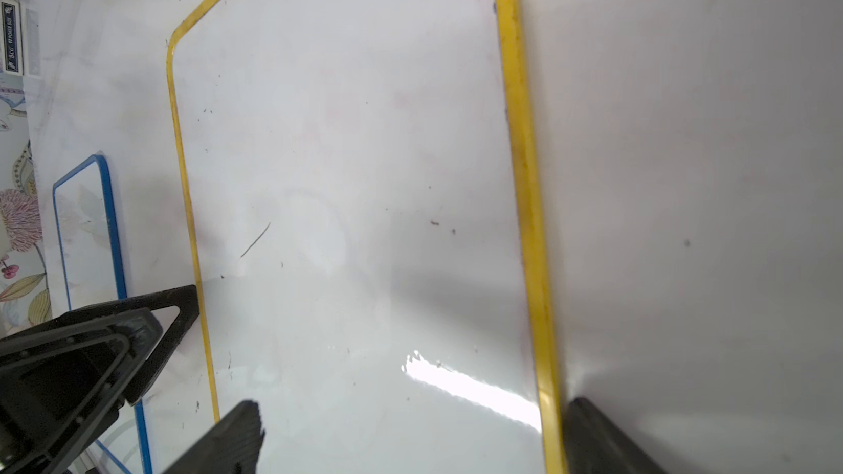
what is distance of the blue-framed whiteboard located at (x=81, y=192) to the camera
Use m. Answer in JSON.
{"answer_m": 0.358}
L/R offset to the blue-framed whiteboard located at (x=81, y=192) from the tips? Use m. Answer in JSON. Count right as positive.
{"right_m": -0.350}
